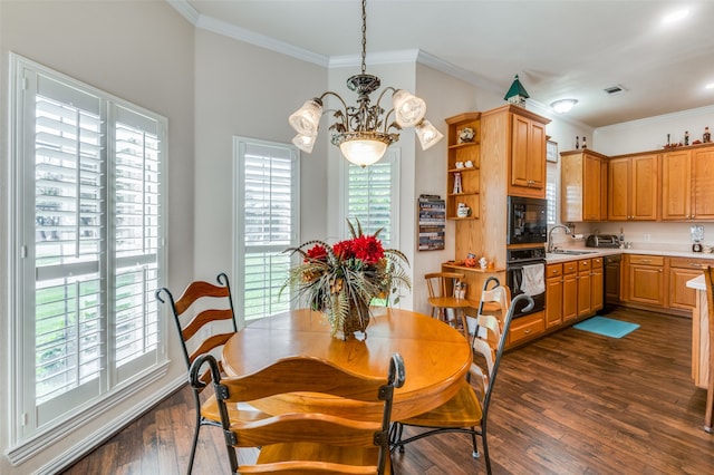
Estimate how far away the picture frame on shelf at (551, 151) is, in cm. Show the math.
Opposite edges: (551, 140), (551, 162)
Real span ≈ 34.5 cm
Apparent span = 162 - 140 = 22 px
Focal length ≈ 320 px
Depth = focal length * real span / apparent span = 320 * 34.5 / 22 = 501.8 cm
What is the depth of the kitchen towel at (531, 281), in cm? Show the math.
Opposite edges: (532, 264), (532, 296)
Real span ≈ 35.2 cm
Apparent span = 296 - 264 = 32 px
Depth = focal length * real span / apparent span = 320 * 35.2 / 32 = 352.0 cm
